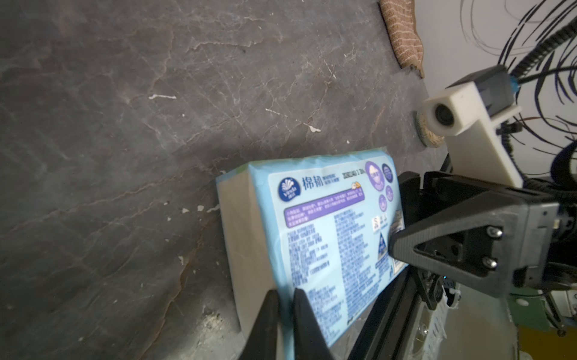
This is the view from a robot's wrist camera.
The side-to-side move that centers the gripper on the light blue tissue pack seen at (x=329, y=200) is 2.4 centimetres to the right.
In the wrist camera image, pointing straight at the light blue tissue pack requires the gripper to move up.
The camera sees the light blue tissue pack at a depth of 11.5 centimetres.
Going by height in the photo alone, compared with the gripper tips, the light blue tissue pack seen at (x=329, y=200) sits higher.
